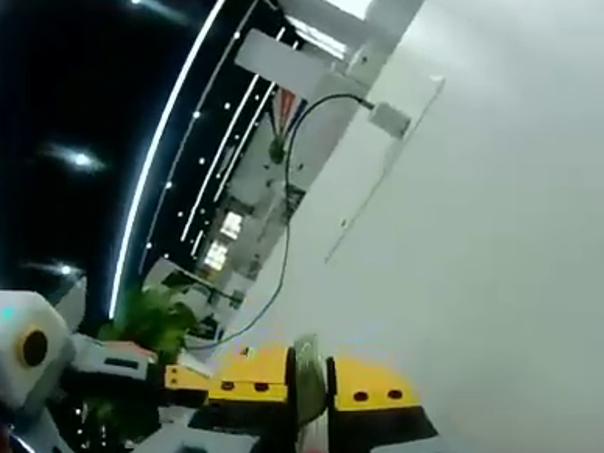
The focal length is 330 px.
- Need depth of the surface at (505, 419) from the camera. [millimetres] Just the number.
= 97
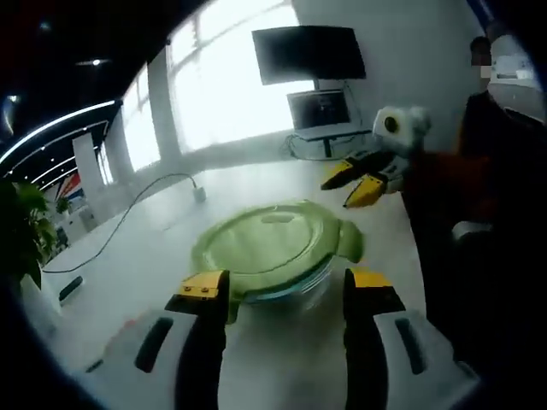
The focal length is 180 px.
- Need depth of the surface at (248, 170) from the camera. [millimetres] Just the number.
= 978
